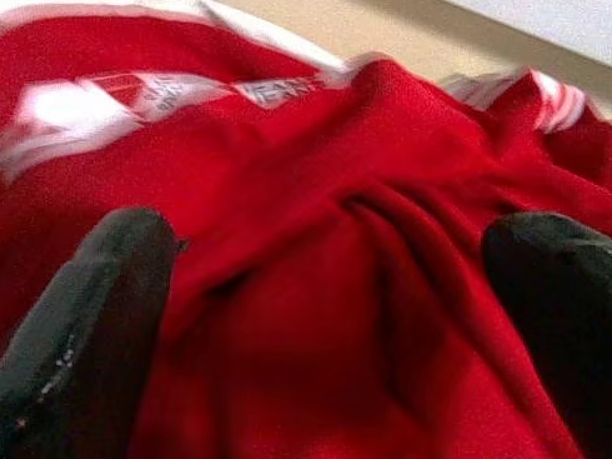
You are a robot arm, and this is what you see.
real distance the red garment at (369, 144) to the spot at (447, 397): 2.8 in
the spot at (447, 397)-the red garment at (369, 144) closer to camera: the spot at (447, 397)
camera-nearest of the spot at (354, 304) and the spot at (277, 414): the spot at (277, 414)
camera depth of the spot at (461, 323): 4.5 in
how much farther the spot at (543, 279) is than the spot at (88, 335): 0.8 in
